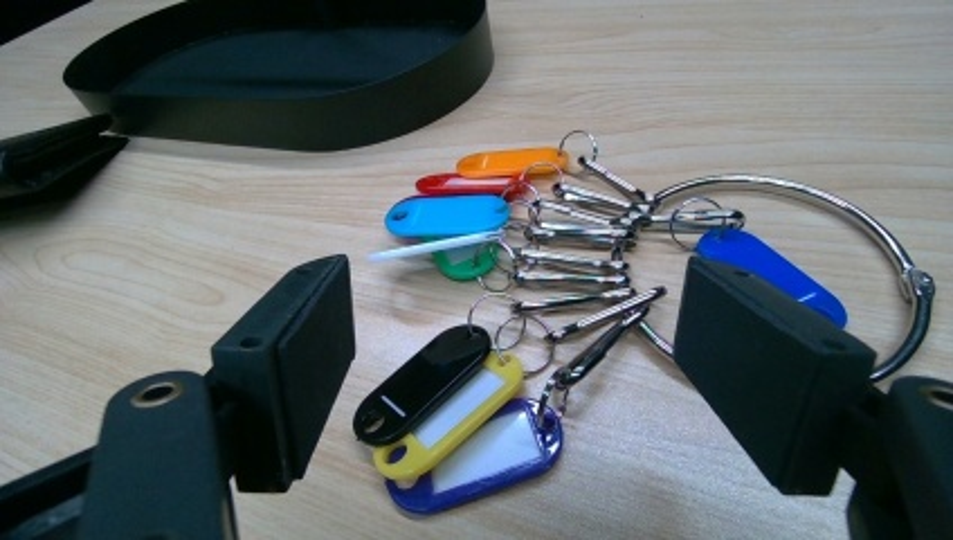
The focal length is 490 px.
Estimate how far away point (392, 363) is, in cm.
15.3
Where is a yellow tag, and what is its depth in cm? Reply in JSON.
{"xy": [412, 455], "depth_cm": 12.4}
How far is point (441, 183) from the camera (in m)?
0.200
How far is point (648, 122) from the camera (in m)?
0.217
